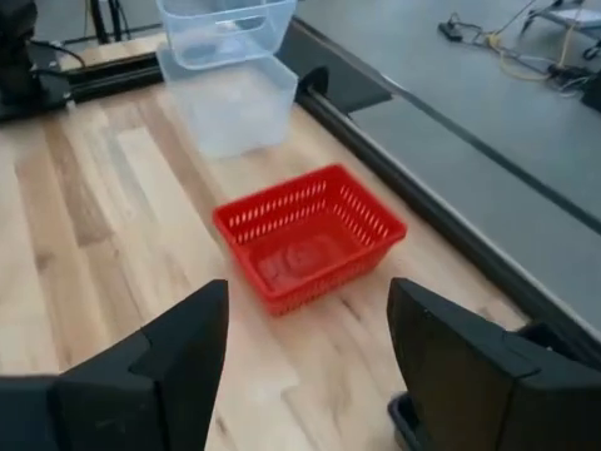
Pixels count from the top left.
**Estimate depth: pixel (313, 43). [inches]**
112.4 in

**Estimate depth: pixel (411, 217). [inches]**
19.2 in

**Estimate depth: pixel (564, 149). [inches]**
85.1 in

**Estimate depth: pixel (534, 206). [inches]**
72.0 in

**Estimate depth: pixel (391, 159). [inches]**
21.1 in

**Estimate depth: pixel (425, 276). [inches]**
16.9 in

